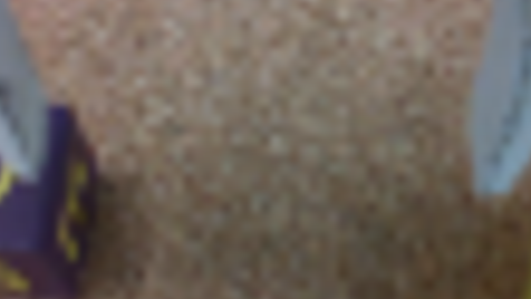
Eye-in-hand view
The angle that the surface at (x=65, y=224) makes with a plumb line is 1 degree.
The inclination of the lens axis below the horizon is 61 degrees.
